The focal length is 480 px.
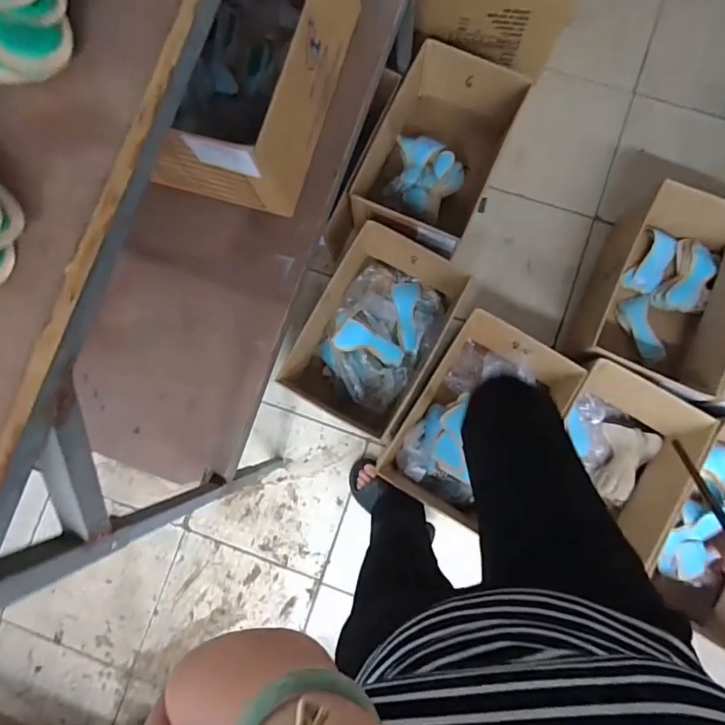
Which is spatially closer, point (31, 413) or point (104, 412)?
point (31, 413)

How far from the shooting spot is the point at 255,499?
1.300 meters

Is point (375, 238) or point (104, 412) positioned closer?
point (104, 412)

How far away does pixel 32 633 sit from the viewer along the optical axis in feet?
4.158

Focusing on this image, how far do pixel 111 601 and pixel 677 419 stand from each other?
4.943 feet

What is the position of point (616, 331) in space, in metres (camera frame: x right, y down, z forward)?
(0.669, -0.081, 1.253)

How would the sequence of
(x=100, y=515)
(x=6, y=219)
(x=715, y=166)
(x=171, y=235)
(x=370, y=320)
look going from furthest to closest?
(x=715, y=166) → (x=370, y=320) → (x=171, y=235) → (x=100, y=515) → (x=6, y=219)

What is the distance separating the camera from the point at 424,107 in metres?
1.331

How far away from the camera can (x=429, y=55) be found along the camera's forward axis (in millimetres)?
1269

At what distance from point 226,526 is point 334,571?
320 millimetres

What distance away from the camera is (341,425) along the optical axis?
4.319 feet

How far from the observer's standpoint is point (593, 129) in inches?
55.99

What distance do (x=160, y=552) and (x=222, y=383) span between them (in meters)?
0.703

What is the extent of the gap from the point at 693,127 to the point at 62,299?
66.36 inches

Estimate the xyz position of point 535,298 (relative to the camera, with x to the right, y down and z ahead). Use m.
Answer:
(0.490, -0.181, 1.348)

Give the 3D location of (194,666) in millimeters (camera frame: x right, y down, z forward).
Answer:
(-99, 180, 282)

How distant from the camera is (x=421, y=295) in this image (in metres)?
1.270

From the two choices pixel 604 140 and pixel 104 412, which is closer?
pixel 104 412

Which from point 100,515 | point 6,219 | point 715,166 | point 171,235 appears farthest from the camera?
point 715,166

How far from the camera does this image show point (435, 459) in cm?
121.4

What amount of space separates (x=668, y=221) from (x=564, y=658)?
1.339m

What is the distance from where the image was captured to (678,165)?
1338 millimetres

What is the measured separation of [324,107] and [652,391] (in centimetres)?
98.3
